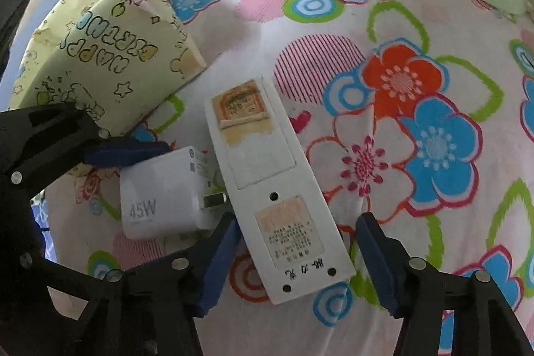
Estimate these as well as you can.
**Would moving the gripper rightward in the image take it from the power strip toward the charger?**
no

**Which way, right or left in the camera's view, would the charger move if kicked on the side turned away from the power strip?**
right

